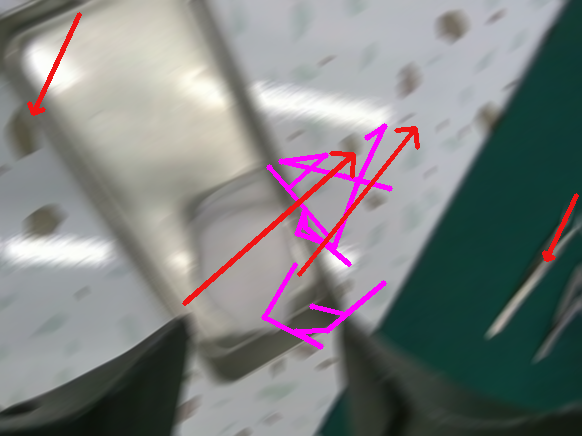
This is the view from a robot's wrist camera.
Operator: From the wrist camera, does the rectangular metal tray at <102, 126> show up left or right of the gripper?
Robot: left
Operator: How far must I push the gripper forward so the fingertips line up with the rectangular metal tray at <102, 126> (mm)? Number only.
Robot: 95
